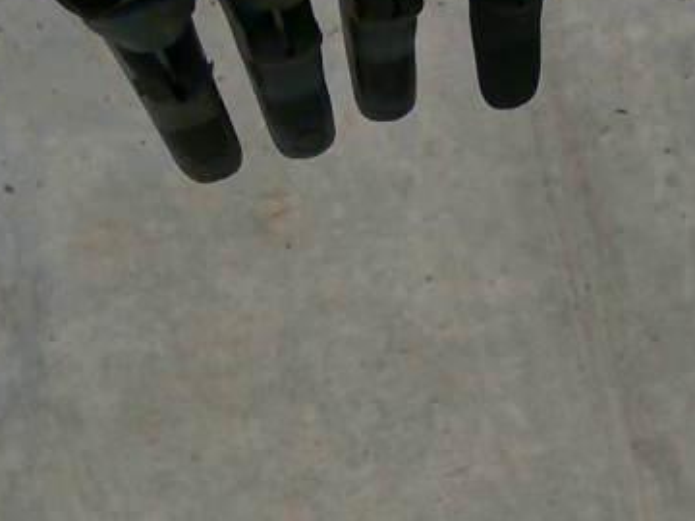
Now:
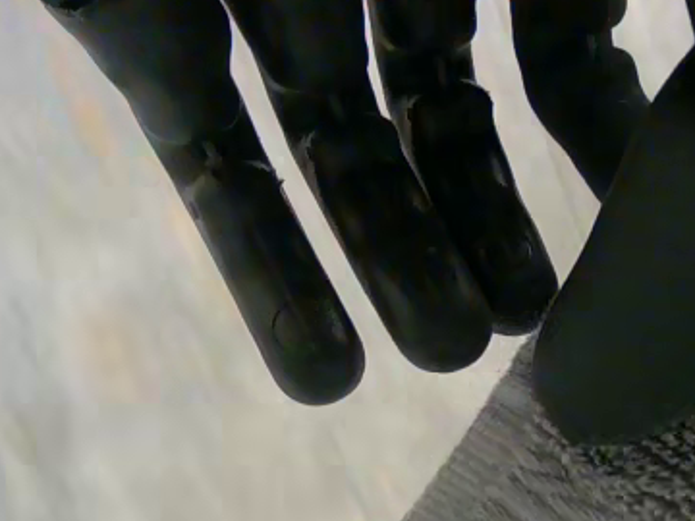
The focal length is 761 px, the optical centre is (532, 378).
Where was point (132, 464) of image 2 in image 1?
[108, 341]
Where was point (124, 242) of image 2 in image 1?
[114, 133]
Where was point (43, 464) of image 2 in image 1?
[24, 333]
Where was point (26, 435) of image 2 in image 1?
[9, 305]
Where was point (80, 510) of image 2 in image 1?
[56, 379]
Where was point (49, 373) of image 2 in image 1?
[35, 249]
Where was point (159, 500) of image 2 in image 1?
[131, 378]
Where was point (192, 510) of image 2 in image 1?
[161, 390]
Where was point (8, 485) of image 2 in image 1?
out of view
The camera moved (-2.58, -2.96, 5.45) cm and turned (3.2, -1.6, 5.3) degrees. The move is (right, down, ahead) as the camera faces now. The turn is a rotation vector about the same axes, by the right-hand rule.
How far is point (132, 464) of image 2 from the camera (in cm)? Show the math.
In image 1: (108, 341)
Lens distortion: small
Without the rotation = (108, 341) rotated by (-3.2, 1.6, -5.3) degrees = (136, 421)
Parallax in y = 421 - 464 = -43 px
Pixels from centre = 421 - 378 = 43 px
Depth = (focal length × move down - pixels from centre × move ahead) / parallax = (761 × (-2.96) - 43 × 5.45) / (-43) = (-2252.56 - 234.35) / (-43) = -2486.91 / (-43) = 57.8 cm
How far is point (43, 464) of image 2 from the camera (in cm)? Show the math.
In image 1: (24, 333)
Lens distortion: small
Without the rotation = (24, 333) rotated by (-3.2, 1.6, -5.3) degrees = (54, 421)
Parallax in y = 421 - 464 = -43 px
Pixels from centre = 421 - 378 = 43 px
Depth = (focal length × move down - pixels from centre × move ahead) / parallax = (761 × (-2.96) - 43 × 5.45) / (-43) = (-2252.56 - 234.35) / (-43) = -2486.91 / (-43) = 57.8 cm
